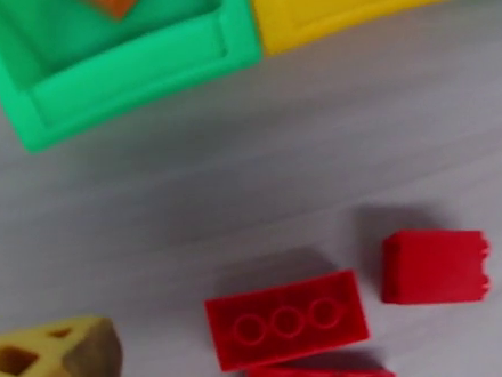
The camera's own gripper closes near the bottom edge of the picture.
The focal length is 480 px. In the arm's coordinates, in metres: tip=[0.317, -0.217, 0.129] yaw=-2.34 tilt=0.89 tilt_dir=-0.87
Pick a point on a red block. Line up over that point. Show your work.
Red block: pixel (313, 317)
Spot straight below the gripper: (289, 331)
Gap right in the picture ≈ 0.011 m
Gap up in the picture ≈ 0.006 m
Picture right, in the arm's axes = (cos(yaw), sin(yaw)) = (cos(-2.34), sin(-2.34)) = (-0.696, -0.718)
Picture up, in the arm's axes = (-sin(yaw), cos(yaw)) = (0.718, -0.696)
Move = gap right * picture right + gap up * picture up = 0.011 * (-0.696, -0.718) + 0.006 * (0.718, -0.696) = (-0.003, -0.012) m
New position = tip + move = (0.317, -0.217) + (-0.003, -0.012) = (0.314, -0.229) m
Distance to move = sqrt((-0.003)^2 + (-0.012)^2) = 0.012 m
Lined up already (within 0.02 m)? 0.012 < 0.02, so yes
